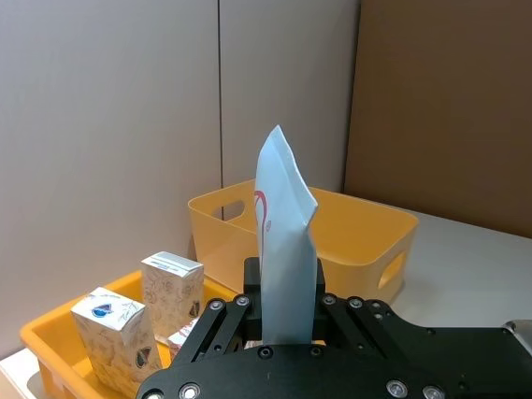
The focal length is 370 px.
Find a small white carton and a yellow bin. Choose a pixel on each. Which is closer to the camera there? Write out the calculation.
Small white carton: at (112, 321), depth: about 31.3 cm
Yellow bin: at (363, 237), depth: about 59.5 cm
Depths: 31.3 < 59.5
Answer: small white carton
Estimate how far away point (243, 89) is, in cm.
61.7
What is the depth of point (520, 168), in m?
0.726
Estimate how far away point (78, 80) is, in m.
0.401
